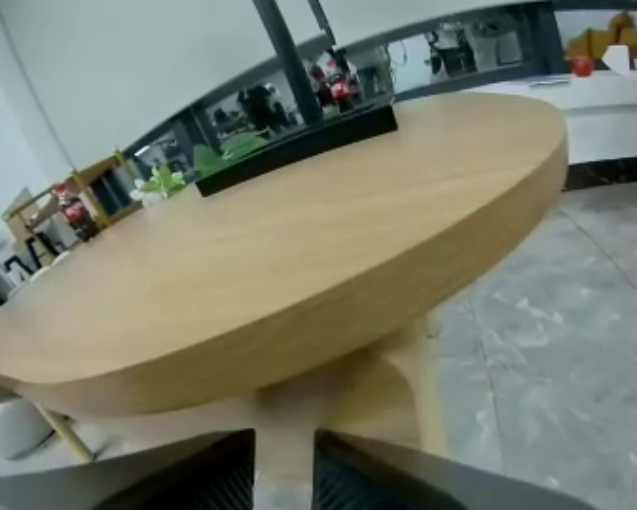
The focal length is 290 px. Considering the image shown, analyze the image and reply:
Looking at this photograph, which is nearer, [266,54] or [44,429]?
[44,429]

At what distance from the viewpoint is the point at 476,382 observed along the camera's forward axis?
17.06 inches

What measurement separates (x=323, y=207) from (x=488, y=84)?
1.299 m

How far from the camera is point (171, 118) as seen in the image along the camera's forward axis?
121.4 centimetres

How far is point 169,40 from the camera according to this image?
99.9 centimetres

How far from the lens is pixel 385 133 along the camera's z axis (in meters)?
0.157

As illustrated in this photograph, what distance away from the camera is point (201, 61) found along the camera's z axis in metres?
1.043

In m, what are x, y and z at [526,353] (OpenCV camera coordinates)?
(0.378, 0.166, 0.442)

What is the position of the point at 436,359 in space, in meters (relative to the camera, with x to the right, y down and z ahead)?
(0.229, 0.193, 0.506)

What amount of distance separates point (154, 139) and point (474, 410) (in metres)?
1.662

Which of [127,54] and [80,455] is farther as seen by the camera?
[127,54]

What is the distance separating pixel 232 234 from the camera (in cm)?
9.4

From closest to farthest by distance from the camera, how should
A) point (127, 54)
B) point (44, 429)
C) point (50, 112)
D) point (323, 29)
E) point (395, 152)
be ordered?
1. point (395, 152)
2. point (44, 429)
3. point (323, 29)
4. point (127, 54)
5. point (50, 112)

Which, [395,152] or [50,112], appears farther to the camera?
[50,112]

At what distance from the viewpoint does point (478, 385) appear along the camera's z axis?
426 millimetres

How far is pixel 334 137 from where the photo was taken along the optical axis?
168 mm

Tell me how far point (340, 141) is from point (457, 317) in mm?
538

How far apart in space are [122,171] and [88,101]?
23.98 inches

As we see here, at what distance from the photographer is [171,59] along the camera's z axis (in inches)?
41.18

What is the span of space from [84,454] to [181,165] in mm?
1356

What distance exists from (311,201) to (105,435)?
89.1 cm

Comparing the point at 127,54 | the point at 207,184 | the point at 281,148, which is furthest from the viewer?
the point at 127,54

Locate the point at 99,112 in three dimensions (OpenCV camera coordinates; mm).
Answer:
(-1137, -798, 1212)
